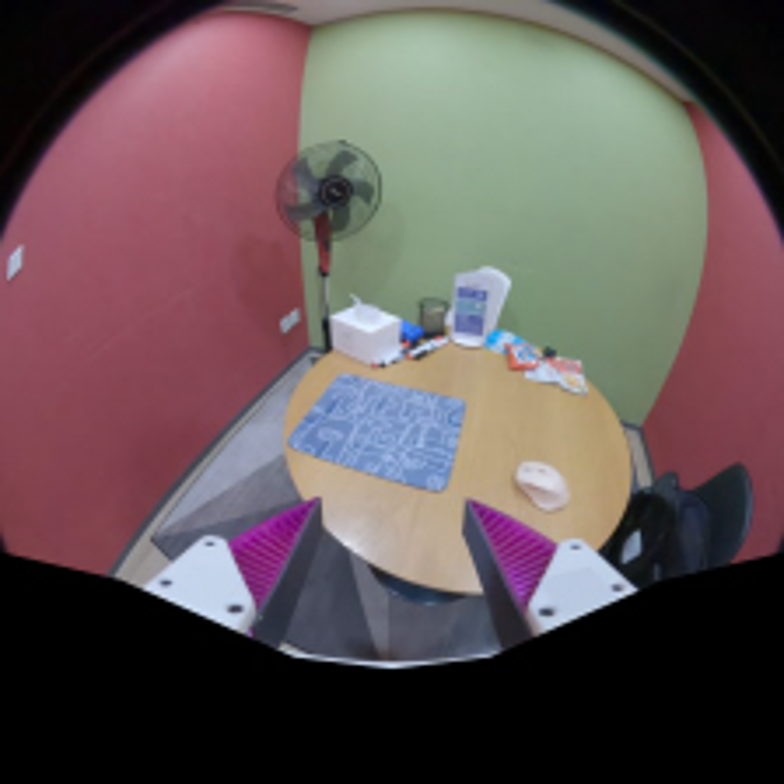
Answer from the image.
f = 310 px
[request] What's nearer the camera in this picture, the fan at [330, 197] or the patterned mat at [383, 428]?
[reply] I'd say the patterned mat.
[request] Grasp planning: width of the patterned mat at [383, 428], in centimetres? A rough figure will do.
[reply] Just about 29 centimetres.
